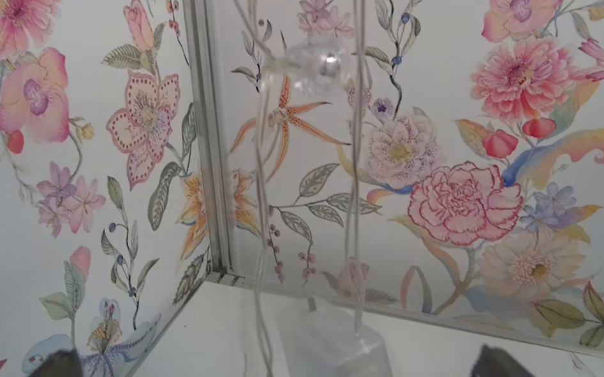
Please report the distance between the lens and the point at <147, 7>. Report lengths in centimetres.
~57.2 cm
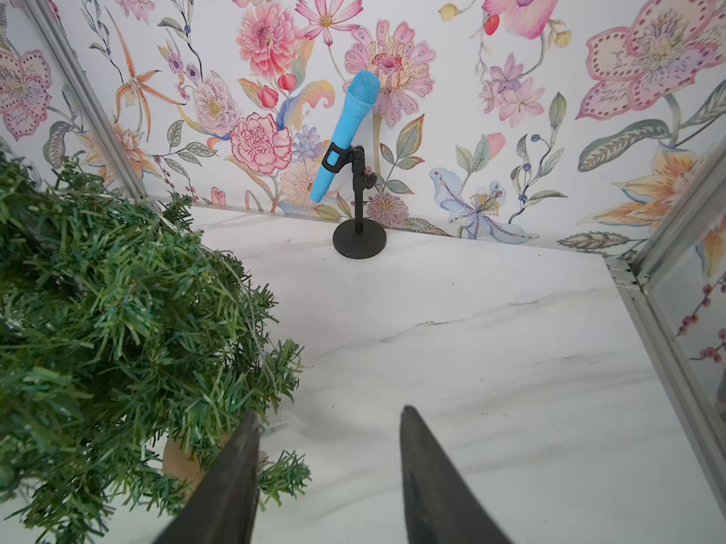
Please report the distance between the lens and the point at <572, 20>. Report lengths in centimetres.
~42.9 cm
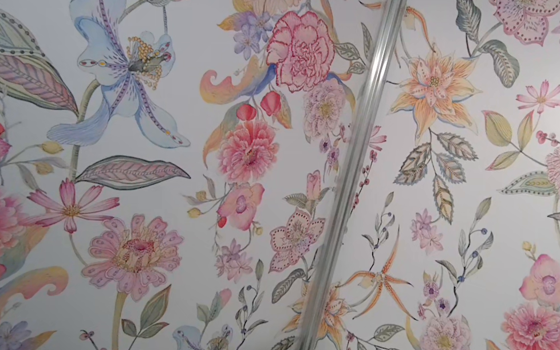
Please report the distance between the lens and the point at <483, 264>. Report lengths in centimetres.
~68.8 cm
